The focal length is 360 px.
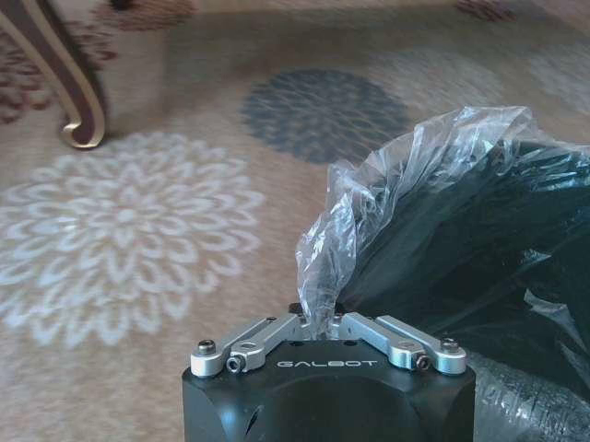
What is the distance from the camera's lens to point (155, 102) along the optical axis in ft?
2.637

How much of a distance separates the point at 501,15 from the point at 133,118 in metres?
1.228

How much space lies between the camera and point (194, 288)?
0.514m

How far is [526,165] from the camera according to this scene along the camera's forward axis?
0.195 meters

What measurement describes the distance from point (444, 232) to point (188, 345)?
0.372 m

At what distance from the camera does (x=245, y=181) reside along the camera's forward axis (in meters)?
0.658

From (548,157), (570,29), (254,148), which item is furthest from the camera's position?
(570,29)

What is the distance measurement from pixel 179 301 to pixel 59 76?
0.423 m

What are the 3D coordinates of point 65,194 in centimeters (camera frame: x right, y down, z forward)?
(-39.5, -5.3, 61.8)

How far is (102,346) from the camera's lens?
0.456 meters

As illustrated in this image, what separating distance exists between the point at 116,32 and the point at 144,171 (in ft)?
1.995

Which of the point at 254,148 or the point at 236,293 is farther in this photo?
the point at 254,148

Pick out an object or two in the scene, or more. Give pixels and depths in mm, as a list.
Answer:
- bin [479,250]: 218 mm

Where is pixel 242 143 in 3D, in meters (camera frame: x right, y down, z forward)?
(-0.107, -0.165, 0.726)

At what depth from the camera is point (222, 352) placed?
130mm

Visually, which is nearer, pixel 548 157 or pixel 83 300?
pixel 548 157

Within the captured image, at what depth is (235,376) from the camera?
12.3 cm

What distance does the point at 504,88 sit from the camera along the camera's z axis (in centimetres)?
90.6
